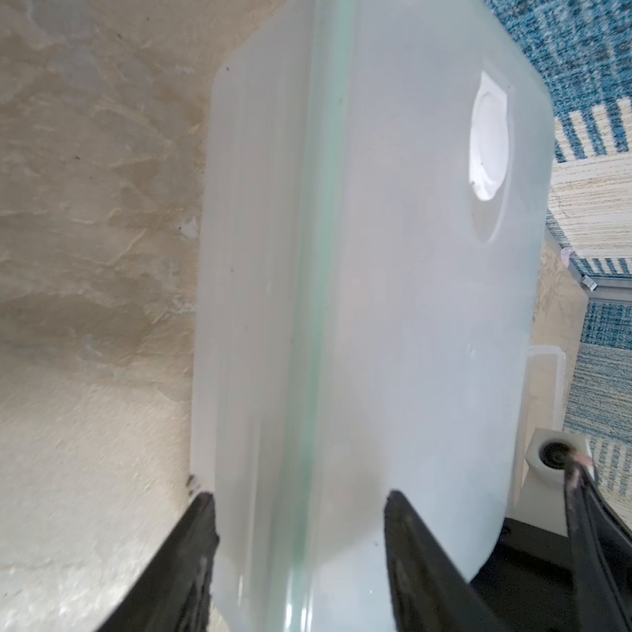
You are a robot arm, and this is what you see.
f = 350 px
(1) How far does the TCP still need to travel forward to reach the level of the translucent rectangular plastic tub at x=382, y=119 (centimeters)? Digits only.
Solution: 3.5
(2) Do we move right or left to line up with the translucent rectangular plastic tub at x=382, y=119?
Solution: right
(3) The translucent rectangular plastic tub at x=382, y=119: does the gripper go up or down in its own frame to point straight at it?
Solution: up
